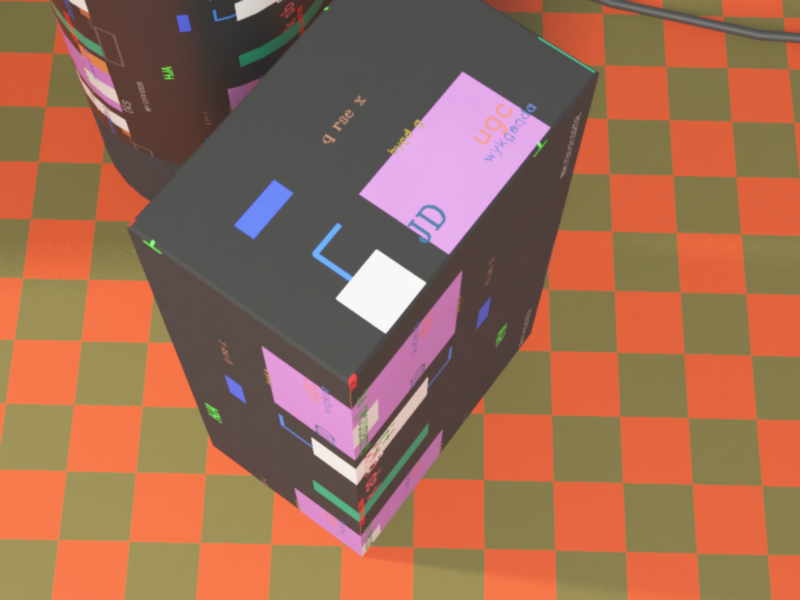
Prompt: Tell me the distance from the viewpoint to the box at x=366, y=246.
Response: about 300 millimetres

Prompt: what depth is pixel x=282, y=456 at
Response: about 394 millimetres

Prompt: Give the depth of pixel x=102, y=77 relative to the camera.
Response: about 415 millimetres

